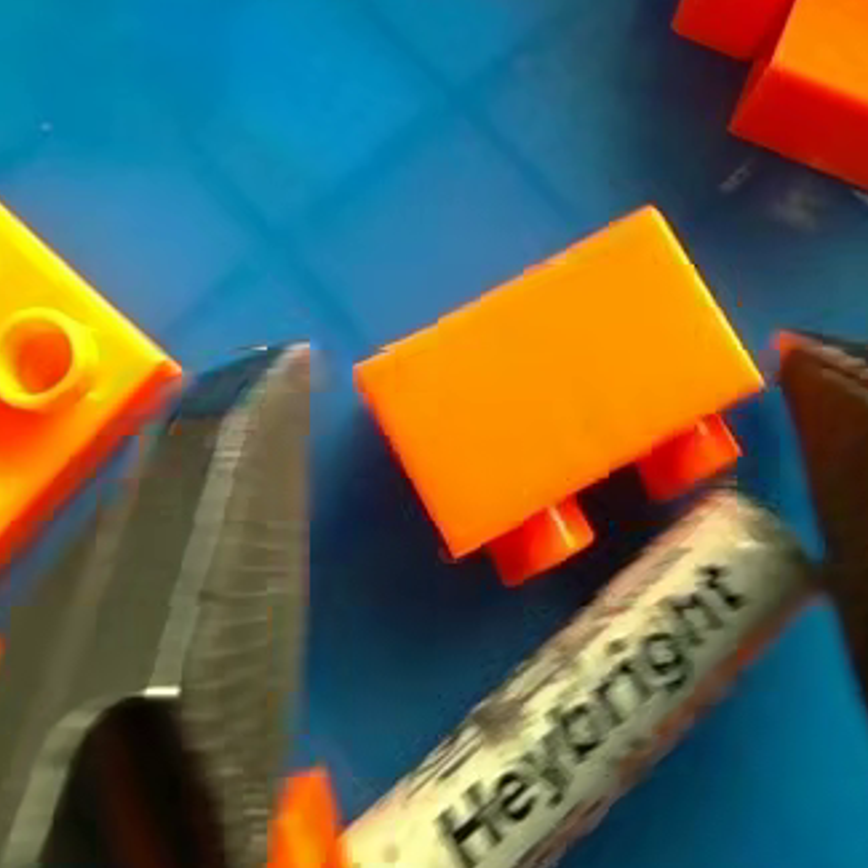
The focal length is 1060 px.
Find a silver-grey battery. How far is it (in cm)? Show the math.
Pixel: (586, 719)
Edges: (522, 670), (631, 787)
Apparent size = √((631 − 522)² + (787 − 670)²) = 160 px
Physical size ≈ 1.3 cm
Distance from the camera = focal length × physical size / apparent size = 1060 × 1.3 / 160 = 8.6 cm
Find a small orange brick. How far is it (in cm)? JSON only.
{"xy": [559, 372], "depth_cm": 9.6}
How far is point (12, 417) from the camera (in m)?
0.100
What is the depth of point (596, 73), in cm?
12.2
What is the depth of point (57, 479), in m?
0.100
